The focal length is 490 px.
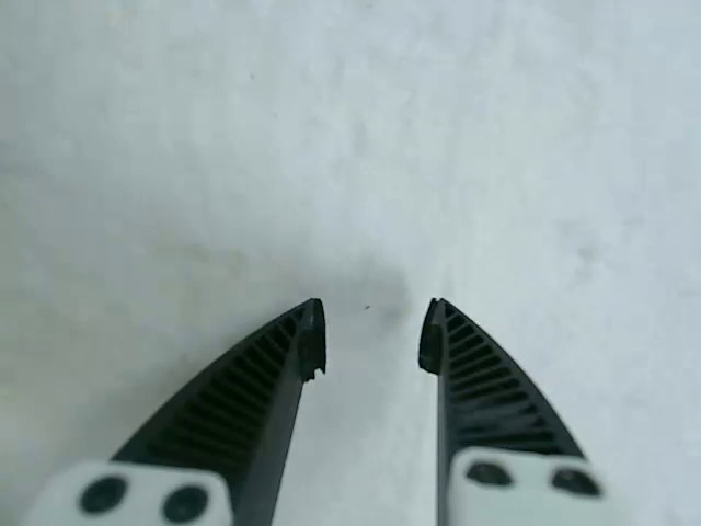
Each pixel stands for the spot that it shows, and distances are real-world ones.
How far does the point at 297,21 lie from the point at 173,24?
30mm

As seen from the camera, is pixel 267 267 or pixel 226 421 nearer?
pixel 226 421

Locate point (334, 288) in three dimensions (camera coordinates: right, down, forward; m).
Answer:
(-0.007, 0.007, 0.132)

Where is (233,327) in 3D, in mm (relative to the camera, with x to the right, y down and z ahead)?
(-32, 16, 126)

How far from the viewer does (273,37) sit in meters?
0.123

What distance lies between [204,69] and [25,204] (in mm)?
52

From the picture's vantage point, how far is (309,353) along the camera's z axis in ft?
0.383

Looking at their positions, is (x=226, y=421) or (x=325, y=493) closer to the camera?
(x=226, y=421)

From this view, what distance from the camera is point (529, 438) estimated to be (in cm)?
8.6

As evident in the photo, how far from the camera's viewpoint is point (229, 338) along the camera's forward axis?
126 mm

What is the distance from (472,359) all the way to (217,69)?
0.091 meters

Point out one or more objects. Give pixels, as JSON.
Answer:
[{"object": "worktop", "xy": [330, 132]}]

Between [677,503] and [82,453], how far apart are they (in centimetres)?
18.0

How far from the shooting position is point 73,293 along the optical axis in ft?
0.386

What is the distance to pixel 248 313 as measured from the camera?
127mm

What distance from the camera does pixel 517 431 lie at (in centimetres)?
8.7

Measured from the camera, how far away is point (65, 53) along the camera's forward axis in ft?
0.371
